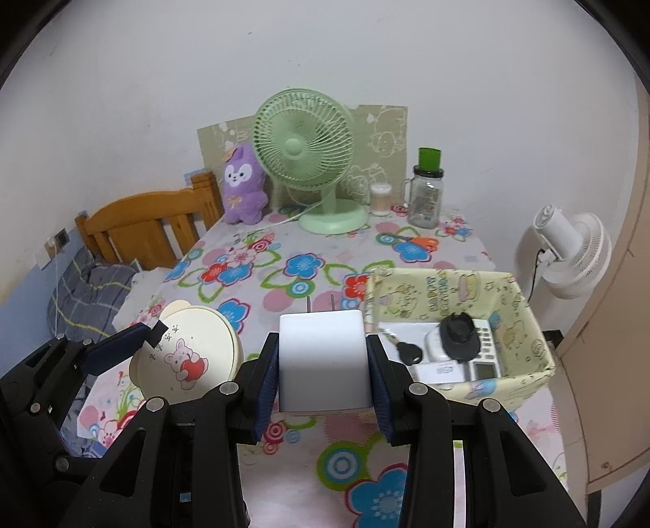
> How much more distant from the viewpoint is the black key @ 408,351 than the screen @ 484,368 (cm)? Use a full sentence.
The front-to-back separation from the screen @ 484,368 back to the black key @ 408,351 is 5.4 cm.
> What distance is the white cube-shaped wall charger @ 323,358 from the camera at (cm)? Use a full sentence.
Relative to the camera, the white cube-shaped wall charger @ 323,358 sits at a depth of 10.0 cm.
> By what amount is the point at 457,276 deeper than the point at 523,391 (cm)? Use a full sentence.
The depth gap between the point at 523,391 and the farther point at 457,276 is 11.0 cm.
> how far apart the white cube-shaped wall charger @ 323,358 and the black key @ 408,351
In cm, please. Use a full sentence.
Measured in 3D, the distance from the white cube-shaped wall charger @ 323,358 to the black key @ 408,351 is 22.5 cm.
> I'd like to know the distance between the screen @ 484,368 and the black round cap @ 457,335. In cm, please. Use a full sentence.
The distance separating the screen @ 484,368 and the black round cap @ 457,335 is roughly 5.4 cm.
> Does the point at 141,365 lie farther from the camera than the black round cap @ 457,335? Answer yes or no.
no
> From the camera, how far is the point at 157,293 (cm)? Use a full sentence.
From where the picture was taken, the point at 157,293 is about 44.9 cm away.
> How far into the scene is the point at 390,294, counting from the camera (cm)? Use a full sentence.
By my estimate, the point at 390,294 is 29.9 cm from the camera.
